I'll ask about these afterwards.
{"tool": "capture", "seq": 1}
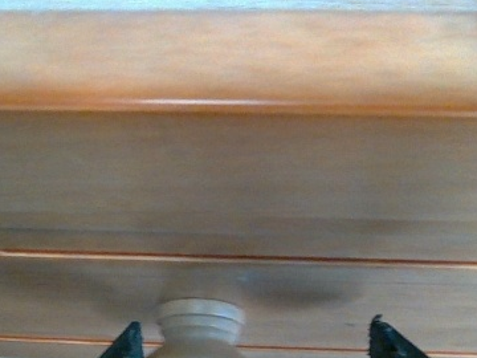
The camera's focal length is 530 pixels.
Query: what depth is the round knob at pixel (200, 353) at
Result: Roughly 9.3 centimetres from the viewpoint.
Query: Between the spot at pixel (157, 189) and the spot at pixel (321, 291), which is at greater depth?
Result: The spot at pixel (321, 291) is further away.
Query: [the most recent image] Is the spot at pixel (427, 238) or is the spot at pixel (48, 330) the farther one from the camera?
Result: The spot at pixel (48, 330) is the more distant one.
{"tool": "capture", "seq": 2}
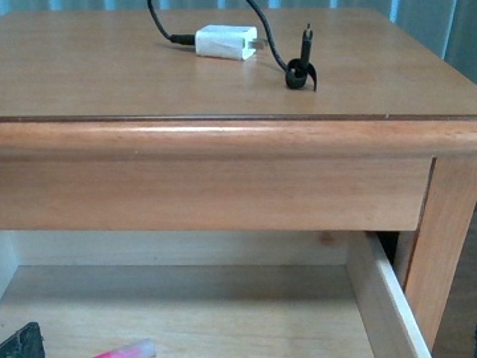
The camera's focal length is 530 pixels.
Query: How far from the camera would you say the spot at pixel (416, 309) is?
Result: About 43.4 centimetres from the camera.
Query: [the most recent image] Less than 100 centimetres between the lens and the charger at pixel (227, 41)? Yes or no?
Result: Yes.
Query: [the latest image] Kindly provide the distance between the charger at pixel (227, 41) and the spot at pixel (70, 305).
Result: Straight line: 27.7 centimetres.
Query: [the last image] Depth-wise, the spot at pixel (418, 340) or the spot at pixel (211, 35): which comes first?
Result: Going with the spot at pixel (418, 340).
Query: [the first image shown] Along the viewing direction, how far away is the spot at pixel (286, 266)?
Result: 8.7 centimetres.
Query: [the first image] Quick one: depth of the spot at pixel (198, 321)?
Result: It's roughly 9.8 centimetres from the lens.
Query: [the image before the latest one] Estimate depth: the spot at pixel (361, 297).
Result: 9.8 centimetres from the camera.
